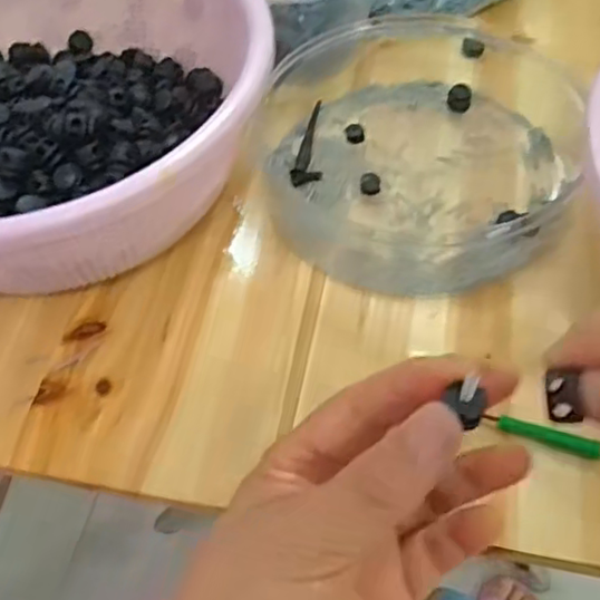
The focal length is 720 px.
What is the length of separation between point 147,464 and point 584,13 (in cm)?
47.5

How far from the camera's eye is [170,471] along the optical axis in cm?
36.5

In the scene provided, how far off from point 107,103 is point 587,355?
13.26 inches

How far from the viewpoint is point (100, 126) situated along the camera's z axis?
1.346 feet

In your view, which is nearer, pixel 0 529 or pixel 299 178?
pixel 299 178

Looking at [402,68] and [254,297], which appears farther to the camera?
[402,68]

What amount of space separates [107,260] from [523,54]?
1.150ft

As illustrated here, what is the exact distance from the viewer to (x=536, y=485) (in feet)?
1.127

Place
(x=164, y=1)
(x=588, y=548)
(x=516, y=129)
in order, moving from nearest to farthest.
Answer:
(x=588, y=548)
(x=516, y=129)
(x=164, y=1)

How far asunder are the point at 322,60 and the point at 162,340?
0.259 metres

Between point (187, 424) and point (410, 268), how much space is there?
0.512 feet

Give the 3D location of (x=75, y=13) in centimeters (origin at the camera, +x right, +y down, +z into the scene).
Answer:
(-19.1, -24.3, 60.7)

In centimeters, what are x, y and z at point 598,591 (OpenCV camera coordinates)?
(42.2, 41.2, 103.9)

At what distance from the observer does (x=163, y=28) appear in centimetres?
56.8

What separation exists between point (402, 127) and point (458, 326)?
6.41 inches

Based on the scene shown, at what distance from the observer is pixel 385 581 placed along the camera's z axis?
0.830ft

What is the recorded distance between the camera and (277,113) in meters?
0.509

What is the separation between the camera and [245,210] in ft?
1.495

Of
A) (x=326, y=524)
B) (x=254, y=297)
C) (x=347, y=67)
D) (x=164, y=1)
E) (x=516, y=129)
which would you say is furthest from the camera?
(x=164, y=1)

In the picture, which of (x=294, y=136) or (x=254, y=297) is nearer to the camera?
(x=254, y=297)

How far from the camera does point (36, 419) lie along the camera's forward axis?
0.386 m

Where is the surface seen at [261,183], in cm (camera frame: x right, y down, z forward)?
(-2.5, -7.6, 46.9)

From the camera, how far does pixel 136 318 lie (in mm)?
419
